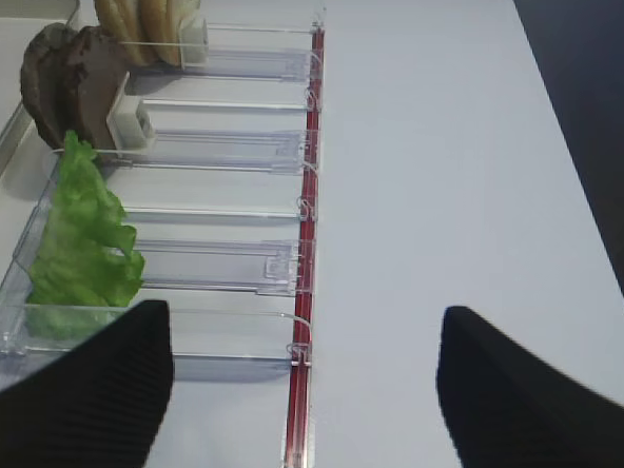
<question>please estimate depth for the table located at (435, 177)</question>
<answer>0.387m.</answer>
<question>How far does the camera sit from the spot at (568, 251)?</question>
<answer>0.351m.</answer>
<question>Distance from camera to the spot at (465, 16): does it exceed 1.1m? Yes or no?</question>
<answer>No.</answer>
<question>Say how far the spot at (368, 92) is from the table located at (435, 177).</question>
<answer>0.105m.</answer>
